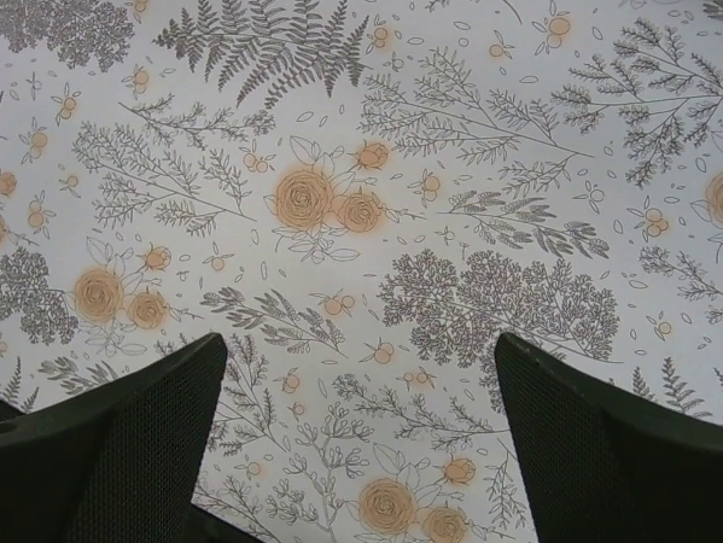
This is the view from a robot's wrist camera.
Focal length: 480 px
[request] Distance from the spot at pixel <683, 217> to the spot at pixel <326, 406>? (in mm) No need to be exact. Number only.
[reply] 263
[request] From the camera, how far is the spot at pixel <535, 173>? (in mm) No need to be exact. Number only.
[reply] 310
[request] Say which is nearer to the lens: the spot at pixel <630, 252> or the spot at pixel <35, 168>.
[reply] spot at pixel <630, 252>
